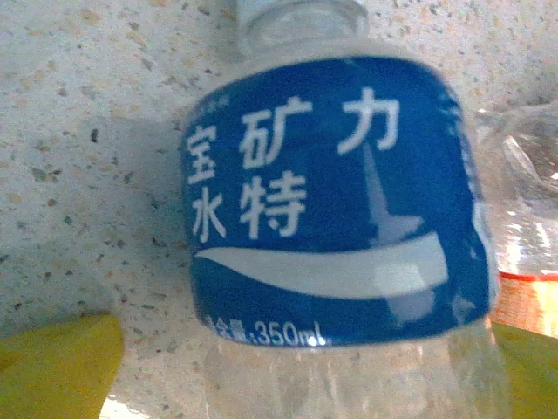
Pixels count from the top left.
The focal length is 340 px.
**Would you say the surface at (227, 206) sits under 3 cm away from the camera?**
No

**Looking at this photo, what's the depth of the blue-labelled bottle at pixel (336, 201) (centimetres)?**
I'd estimate 5.3 cm.

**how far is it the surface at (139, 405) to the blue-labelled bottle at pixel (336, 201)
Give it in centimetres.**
About 9.0 cm.

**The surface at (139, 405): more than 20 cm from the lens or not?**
No

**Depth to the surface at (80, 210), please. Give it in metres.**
That's 0.086 m.

